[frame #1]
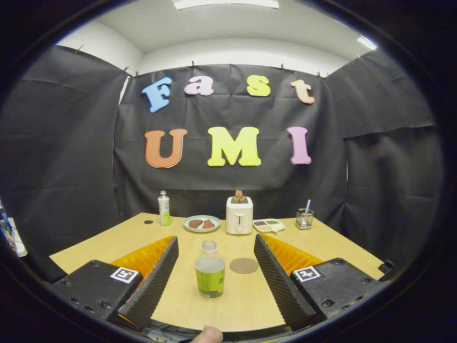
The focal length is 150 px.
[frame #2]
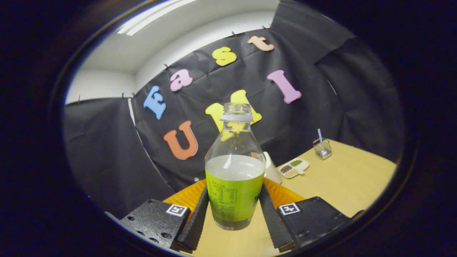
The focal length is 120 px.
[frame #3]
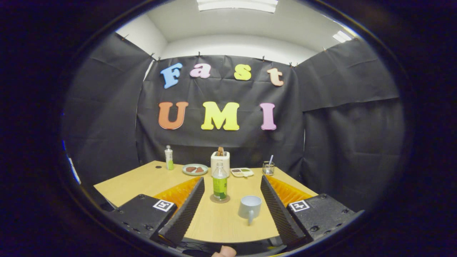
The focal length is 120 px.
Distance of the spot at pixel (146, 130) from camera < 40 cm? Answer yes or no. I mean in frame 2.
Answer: no
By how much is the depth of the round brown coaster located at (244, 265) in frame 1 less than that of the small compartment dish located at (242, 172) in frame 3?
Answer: 39.5 cm
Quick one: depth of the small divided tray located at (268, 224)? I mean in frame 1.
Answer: 76.2 cm
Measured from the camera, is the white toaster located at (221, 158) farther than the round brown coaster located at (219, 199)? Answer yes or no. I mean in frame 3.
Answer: yes
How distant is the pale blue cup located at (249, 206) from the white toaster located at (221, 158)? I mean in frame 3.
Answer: 45.4 cm
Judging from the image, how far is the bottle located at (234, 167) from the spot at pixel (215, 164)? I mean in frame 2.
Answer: 1.7 cm
